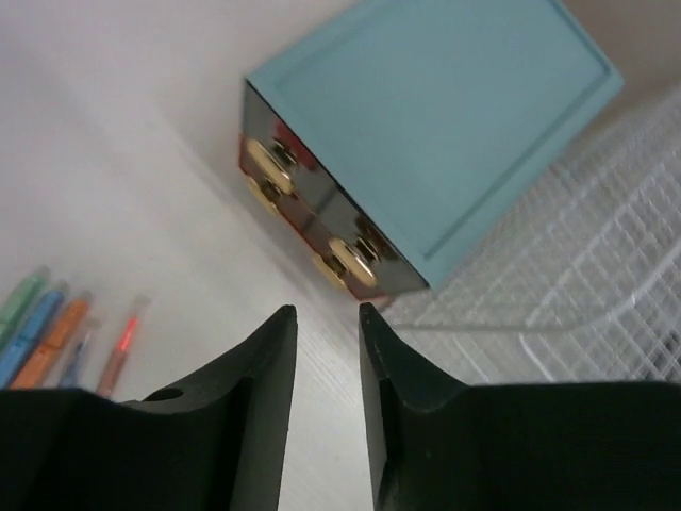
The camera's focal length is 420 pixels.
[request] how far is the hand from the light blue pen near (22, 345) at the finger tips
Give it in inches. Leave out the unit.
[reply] 10.5
